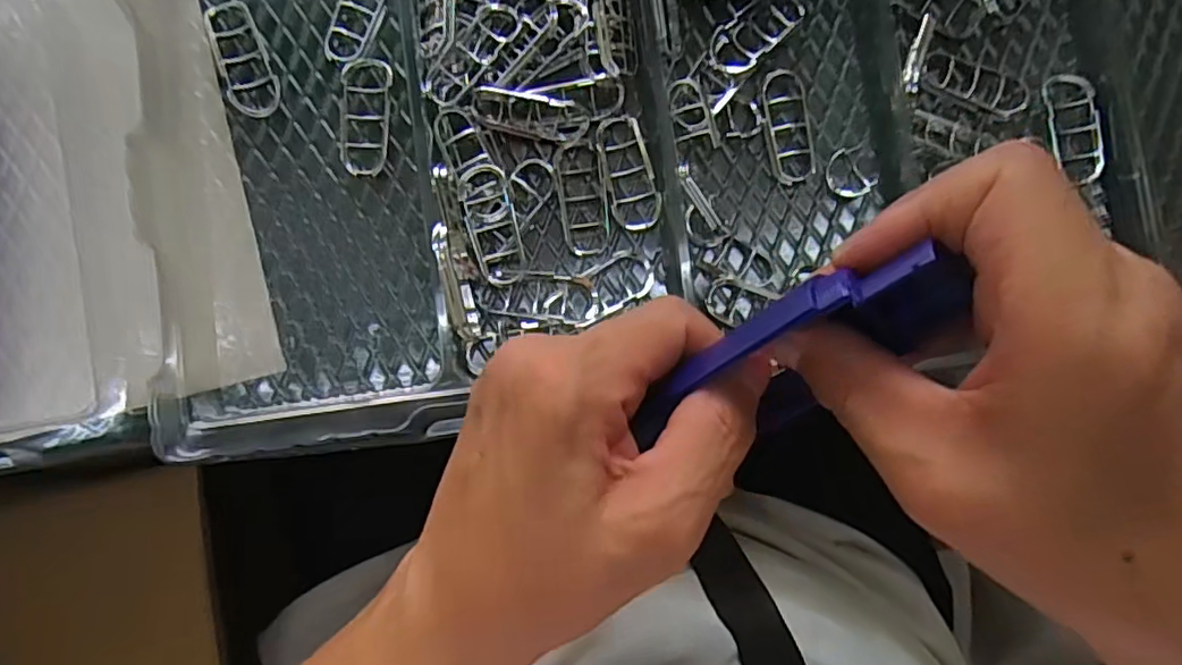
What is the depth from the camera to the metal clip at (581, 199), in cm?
30.8
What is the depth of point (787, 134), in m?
0.31
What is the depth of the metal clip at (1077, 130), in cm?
31.9
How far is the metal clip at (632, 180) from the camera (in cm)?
31.0
